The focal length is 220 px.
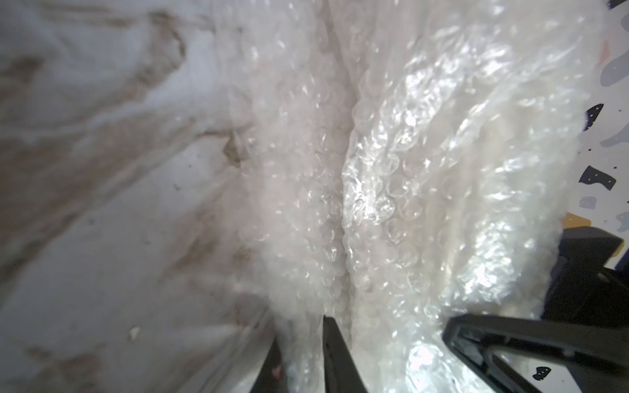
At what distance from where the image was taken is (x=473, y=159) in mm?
73

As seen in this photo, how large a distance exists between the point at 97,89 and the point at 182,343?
2.74 inches

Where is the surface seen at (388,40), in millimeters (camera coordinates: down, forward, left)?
(-46, 67, -24)

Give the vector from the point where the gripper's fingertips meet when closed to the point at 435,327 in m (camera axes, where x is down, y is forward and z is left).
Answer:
(0.003, 0.003, -0.055)

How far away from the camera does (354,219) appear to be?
0.093 m

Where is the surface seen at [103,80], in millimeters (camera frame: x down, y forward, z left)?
(-26, 52, 49)

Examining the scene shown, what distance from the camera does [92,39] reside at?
0.164 ft

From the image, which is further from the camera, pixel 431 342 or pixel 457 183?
pixel 431 342

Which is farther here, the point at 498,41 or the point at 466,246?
the point at 466,246

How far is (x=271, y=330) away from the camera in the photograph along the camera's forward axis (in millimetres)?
89

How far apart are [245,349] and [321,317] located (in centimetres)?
3.5

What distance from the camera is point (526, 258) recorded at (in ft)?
0.256

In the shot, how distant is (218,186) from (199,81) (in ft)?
0.095

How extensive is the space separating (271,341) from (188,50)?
99 mm

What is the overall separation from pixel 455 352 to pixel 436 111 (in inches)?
3.55

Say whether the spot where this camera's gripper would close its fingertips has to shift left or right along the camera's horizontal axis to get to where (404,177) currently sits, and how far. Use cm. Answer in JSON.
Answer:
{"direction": "right", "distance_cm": 3.3}

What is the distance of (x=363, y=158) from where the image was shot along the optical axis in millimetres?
82

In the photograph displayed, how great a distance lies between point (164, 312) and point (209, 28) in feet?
0.258

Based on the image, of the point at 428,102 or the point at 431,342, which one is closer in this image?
the point at 428,102

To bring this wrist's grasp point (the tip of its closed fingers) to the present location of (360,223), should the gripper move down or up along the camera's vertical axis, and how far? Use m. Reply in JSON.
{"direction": "up", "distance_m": 0.041}

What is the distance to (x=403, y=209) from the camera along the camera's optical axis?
0.086m

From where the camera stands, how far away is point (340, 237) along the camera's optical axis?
97mm

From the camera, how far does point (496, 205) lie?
0.074 m

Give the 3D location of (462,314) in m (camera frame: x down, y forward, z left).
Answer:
(0.044, 0.090, -0.062)

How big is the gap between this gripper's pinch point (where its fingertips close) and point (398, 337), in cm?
4.4
